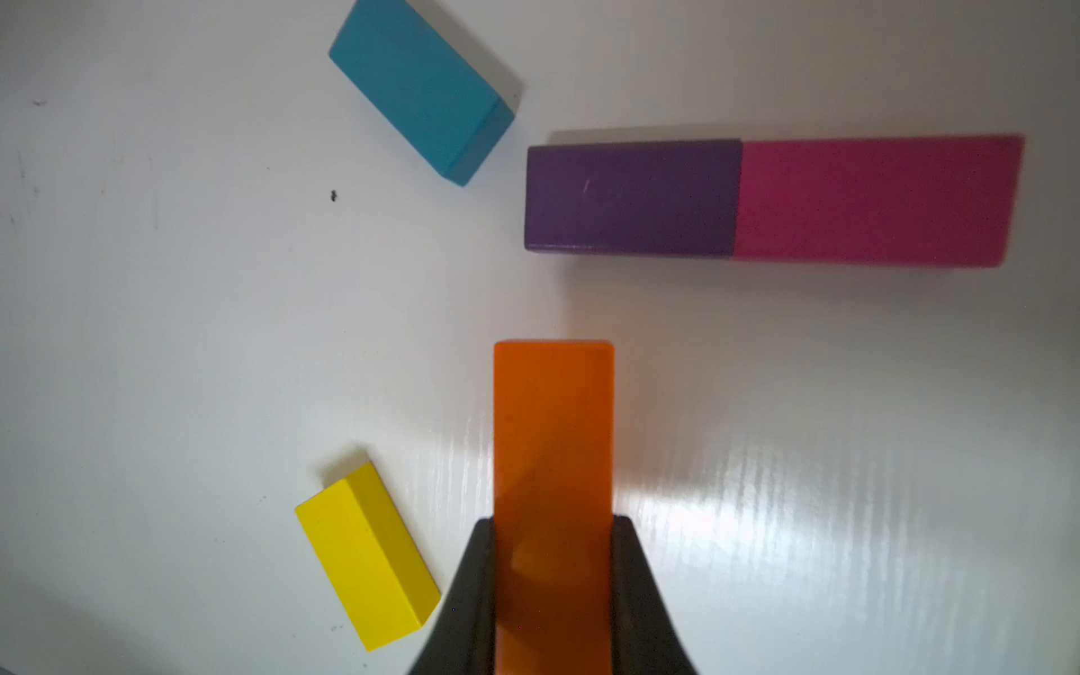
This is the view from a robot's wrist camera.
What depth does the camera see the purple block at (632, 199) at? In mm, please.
About 109 millimeters

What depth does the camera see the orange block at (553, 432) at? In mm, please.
About 84 millimeters

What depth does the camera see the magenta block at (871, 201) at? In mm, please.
About 97 millimeters

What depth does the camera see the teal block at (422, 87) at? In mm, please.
About 124 millimeters

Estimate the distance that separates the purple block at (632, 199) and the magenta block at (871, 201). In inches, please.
About 2.4 inches

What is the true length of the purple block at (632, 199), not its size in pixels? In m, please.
About 0.060 meters

